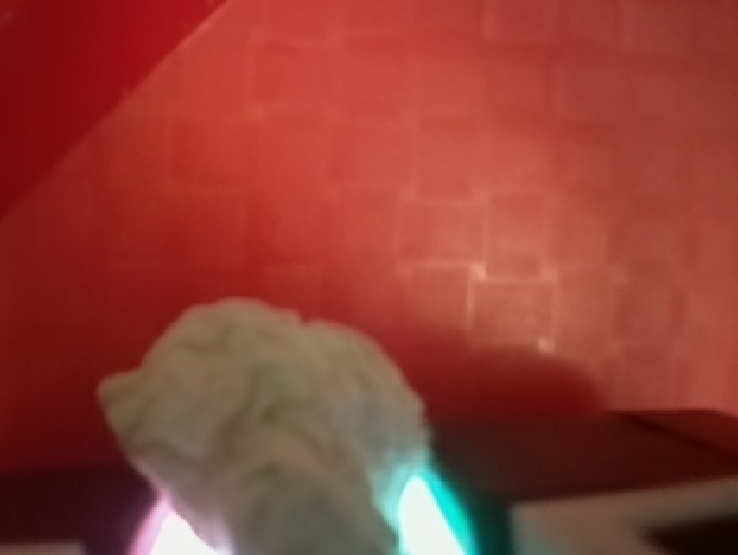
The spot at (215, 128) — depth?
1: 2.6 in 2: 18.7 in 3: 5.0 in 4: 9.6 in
1
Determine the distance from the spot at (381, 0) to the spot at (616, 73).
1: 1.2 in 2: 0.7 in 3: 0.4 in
1
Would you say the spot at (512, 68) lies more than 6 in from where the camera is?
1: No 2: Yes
1
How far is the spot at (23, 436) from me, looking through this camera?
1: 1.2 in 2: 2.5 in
2
